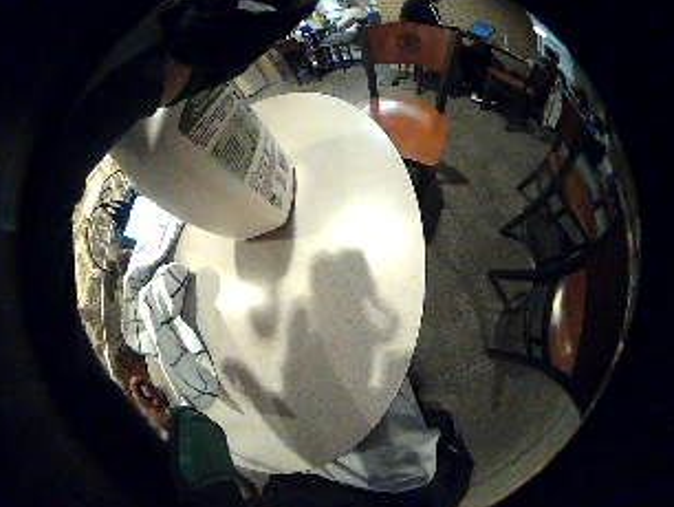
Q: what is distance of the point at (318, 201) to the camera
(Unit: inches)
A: 5.9in.
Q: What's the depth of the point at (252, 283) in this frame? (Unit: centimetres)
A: 14.8cm.
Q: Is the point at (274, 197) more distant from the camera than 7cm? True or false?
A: True.
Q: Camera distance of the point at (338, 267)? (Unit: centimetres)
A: 13.0cm.
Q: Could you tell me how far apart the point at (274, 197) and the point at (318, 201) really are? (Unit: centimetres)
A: 4.3cm.
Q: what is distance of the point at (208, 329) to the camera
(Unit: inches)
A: 5.9in.
